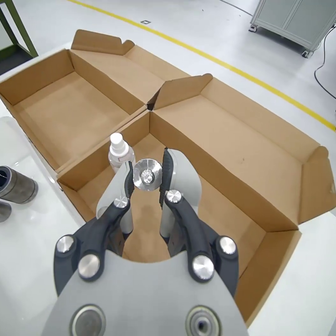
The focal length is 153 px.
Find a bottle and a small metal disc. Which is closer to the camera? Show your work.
Bottle: at (120, 153), depth: about 20.7 cm
Small metal disc: at (147, 178), depth: about 12.6 cm
Comparison: 12.6 < 20.7
Closer to the camera: small metal disc
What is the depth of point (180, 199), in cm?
8.8
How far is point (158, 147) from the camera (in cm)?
34.5
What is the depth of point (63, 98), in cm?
40.9
